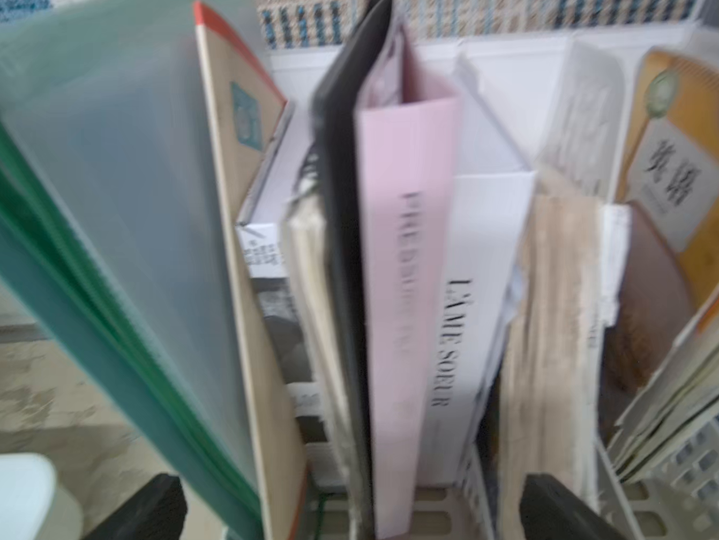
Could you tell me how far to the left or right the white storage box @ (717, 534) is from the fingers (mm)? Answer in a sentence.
The left-right offset of the white storage box @ (717, 534) with respect to the end effector is 241 mm to the right.
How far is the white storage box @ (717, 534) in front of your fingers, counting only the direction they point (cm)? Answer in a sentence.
The along-axis distance from the fingertips to the white storage box @ (717, 534) works out to 8.6 cm.
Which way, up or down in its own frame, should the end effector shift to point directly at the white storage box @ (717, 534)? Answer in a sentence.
In the gripper frame, the vertical direction toward the white storage box @ (717, 534) is down.
